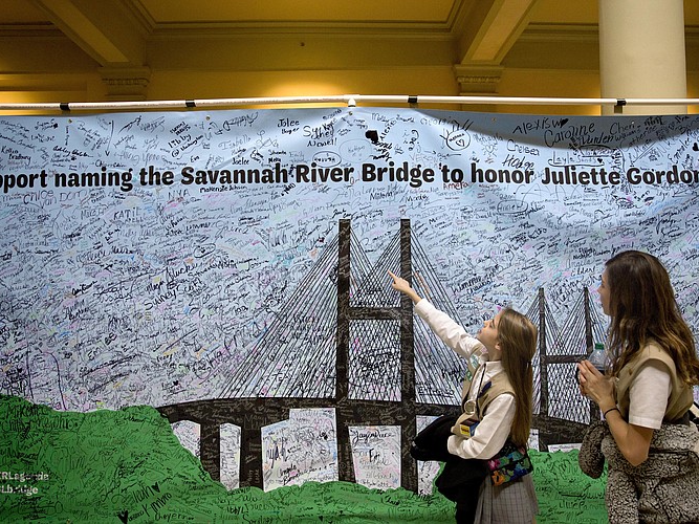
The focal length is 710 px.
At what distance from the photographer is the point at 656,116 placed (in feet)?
9.96

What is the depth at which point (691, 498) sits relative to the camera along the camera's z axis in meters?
1.81

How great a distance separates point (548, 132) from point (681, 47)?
82cm

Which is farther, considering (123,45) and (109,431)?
(123,45)

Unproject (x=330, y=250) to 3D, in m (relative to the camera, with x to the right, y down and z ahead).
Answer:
(-0.08, -0.05, 2.93)

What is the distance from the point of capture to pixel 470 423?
2300 millimetres

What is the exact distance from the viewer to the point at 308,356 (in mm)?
2882

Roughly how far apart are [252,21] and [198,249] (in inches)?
193

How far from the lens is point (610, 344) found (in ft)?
6.44

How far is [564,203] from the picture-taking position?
9.79 feet

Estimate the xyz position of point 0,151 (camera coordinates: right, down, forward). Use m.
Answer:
(-1.48, -0.47, 2.99)

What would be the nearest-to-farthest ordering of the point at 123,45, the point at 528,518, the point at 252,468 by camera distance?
the point at 528,518 → the point at 252,468 → the point at 123,45

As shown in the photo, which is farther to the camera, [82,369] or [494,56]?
[494,56]

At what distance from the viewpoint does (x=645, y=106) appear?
3.14 meters

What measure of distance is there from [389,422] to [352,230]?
80 cm

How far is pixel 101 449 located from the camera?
2851 mm

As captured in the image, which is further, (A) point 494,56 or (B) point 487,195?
(A) point 494,56

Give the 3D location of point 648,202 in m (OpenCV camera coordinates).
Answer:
(1.27, -0.25, 3.00)

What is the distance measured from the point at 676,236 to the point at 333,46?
5098mm

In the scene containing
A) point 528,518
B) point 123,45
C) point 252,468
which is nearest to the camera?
point 528,518

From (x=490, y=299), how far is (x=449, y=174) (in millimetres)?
549

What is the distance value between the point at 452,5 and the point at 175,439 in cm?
527

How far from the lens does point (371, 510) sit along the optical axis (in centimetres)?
280
